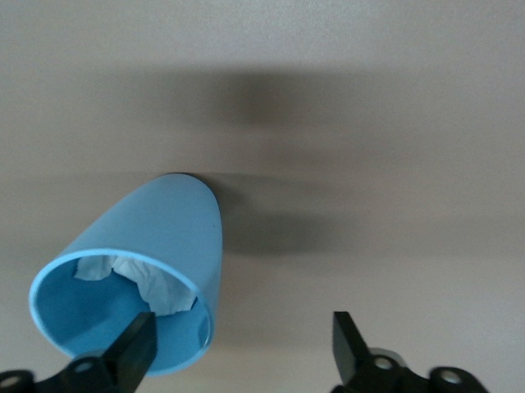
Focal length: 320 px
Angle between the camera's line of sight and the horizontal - 63 deg
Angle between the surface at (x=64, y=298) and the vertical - 2 deg
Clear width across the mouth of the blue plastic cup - 74 mm
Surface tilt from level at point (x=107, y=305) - 82 deg
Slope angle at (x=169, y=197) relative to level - 82 deg
